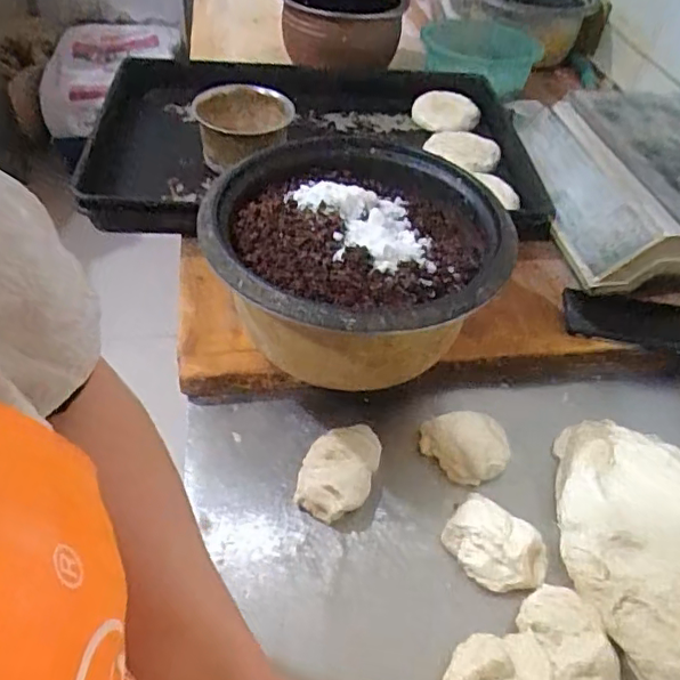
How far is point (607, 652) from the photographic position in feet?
1.599

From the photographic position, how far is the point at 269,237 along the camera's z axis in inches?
23.82

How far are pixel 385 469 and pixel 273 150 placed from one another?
40.8 cm

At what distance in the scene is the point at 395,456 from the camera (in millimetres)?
649

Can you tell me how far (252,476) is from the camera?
0.605m

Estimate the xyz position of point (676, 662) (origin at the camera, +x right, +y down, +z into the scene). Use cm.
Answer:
(25.2, 24.2, 47.5)

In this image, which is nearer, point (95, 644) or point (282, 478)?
point (95, 644)

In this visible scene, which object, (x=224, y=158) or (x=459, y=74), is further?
(x=459, y=74)

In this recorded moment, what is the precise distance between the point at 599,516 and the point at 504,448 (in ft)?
0.372

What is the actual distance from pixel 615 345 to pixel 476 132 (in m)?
0.507

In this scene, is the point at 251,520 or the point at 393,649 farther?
the point at 251,520

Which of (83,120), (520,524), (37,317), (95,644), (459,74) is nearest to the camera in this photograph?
(95,644)

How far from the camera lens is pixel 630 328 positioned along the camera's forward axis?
739 mm

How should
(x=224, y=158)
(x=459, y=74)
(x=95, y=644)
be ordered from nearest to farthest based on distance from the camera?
(x=95, y=644) → (x=224, y=158) → (x=459, y=74)

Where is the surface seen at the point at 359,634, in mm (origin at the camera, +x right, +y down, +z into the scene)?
(16, 234, 502)

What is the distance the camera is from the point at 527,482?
626 millimetres

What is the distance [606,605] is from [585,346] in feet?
1.006

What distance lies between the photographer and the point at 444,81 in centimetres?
127.7

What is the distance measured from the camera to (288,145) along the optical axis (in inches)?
30.31

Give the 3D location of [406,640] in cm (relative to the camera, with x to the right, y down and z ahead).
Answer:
(5.3, 23.8, 50.3)

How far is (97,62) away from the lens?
255.7 centimetres

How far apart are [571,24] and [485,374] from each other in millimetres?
962

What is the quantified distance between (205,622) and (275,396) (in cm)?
35.3
